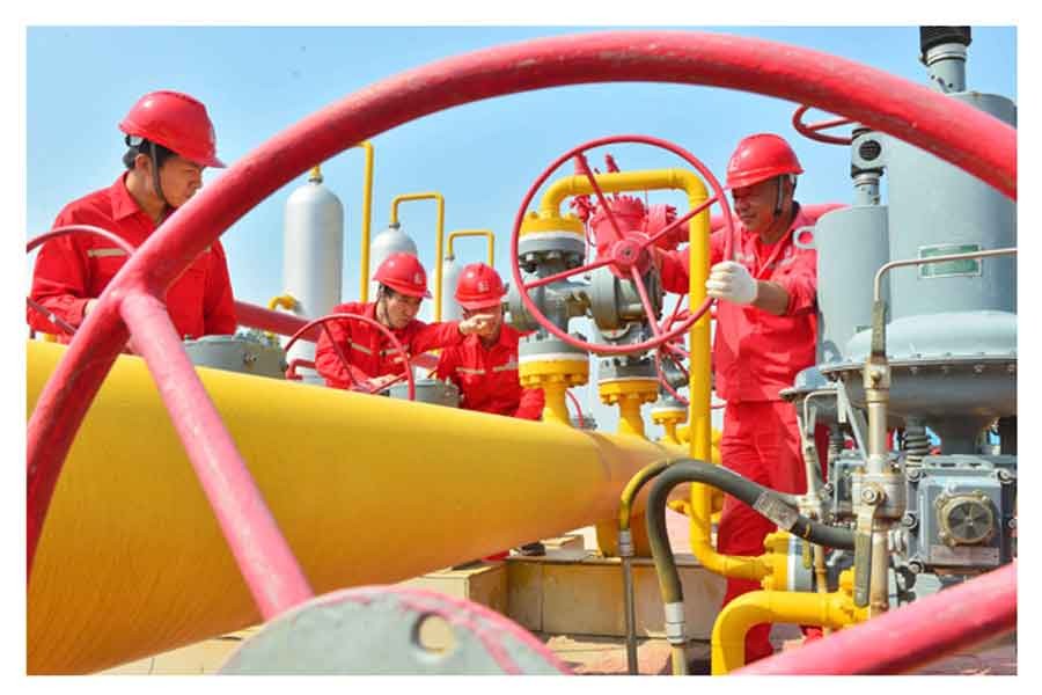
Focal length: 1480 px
For the silver pipe at x=630, y=616, is its width over 0.043 metres?
no
Tell me the distance between the camera and the silver pipe at x=630, y=616. No need to be exact.
3.8 metres
How far is the red hard hat at x=174, y=125 from where the picture was taken? No need to be exact.
3.8 metres
